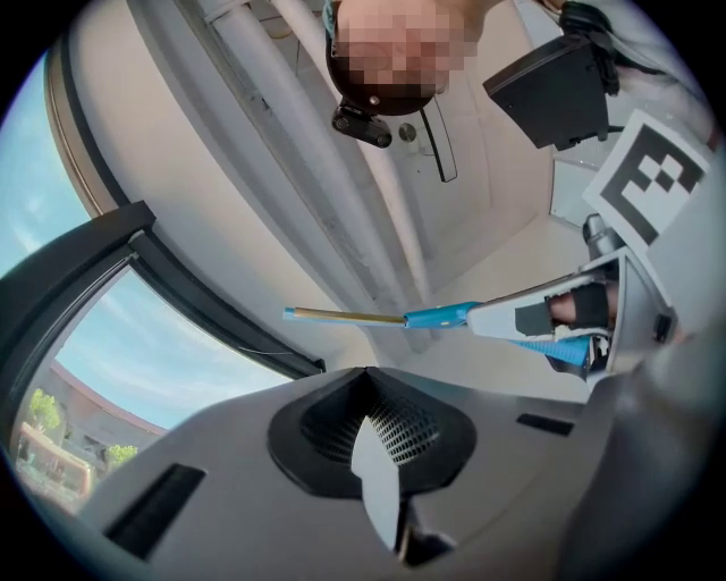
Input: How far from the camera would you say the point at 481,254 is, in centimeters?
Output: 189.8 centimeters
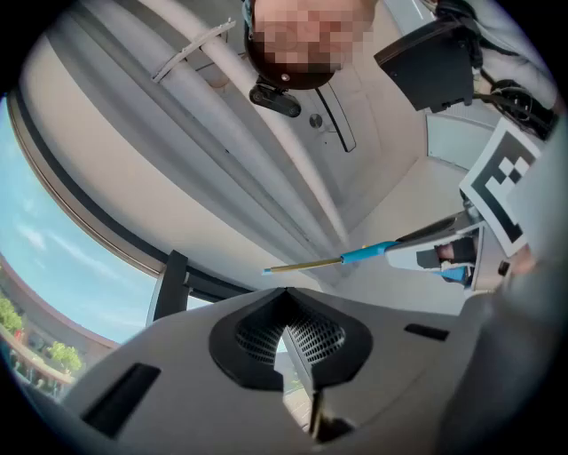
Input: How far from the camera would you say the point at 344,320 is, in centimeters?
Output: 6.0 centimeters
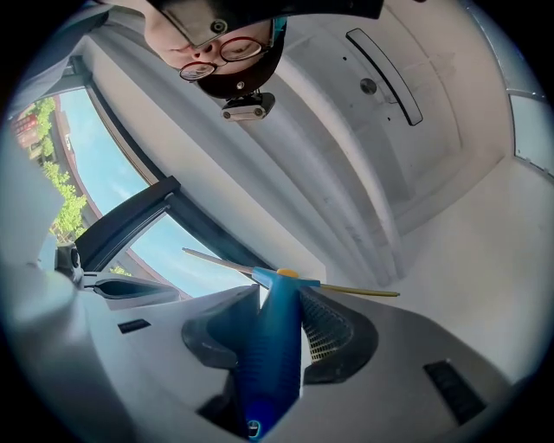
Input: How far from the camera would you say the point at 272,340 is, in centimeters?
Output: 7.4 centimeters
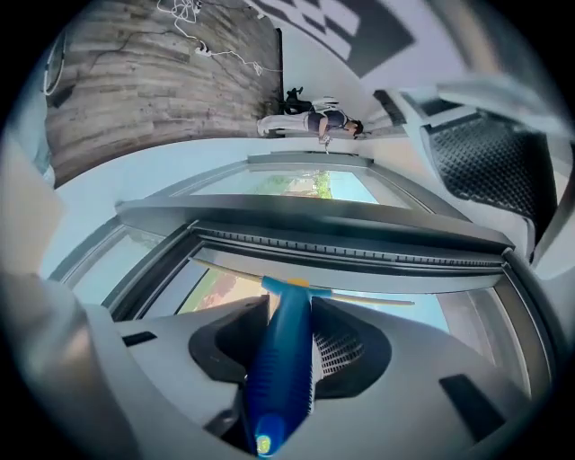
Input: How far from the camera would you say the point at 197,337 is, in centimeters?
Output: 4.9 centimeters
